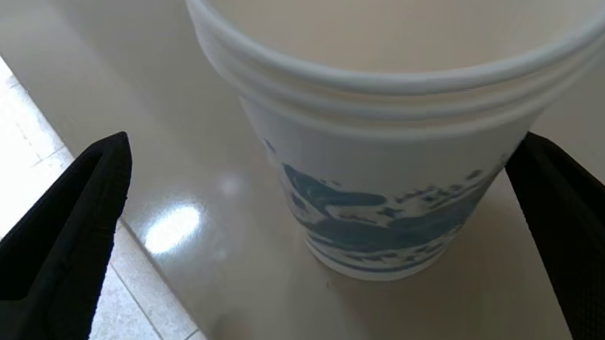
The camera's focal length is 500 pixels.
Q1. How far apart are the surface at (x=10, y=168) and the surface at (x=128, y=307) in real space, point to point?
(1) 55 cm
(2) 29 cm
A1. 1

Q2. Depth of the surface at (x=483, y=305) from the viewer?
(1) 28 cm
(2) 93 cm
(3) 51 cm
(4) 16 cm
A2. 4

Q3. I need to know: is the surface at (x=112, y=112) nearer the camera than the surface at (x=10, y=168) is?
(1) Yes
(2) No
A3. 1

Q4. What depth does the camera see the surface at (x=128, y=307) at?
(1) 186 cm
(2) 111 cm
A4. 2

Q5. I'm wondering how far the surface at (x=498, y=244) is from the surface at (x=112, y=112).
(1) 35 cm
(2) 16 cm
(3) 7 cm
(4) 3 cm
A5. 2

Q6. Which has the larger distance to the camera, the surface at (x=445, y=298) or the surface at (x=134, y=322)?
(1) the surface at (x=445, y=298)
(2) the surface at (x=134, y=322)
A6. 2

Q7. How far is the surface at (x=134, y=322) away from the surface at (x=483, y=305)?
(1) 497 cm
(2) 107 cm
(3) 230 cm
A7. 2

Q8. The surface at (x=498, y=244) is less than 40 cm from camera, true?
(1) No
(2) Yes
A8. 2

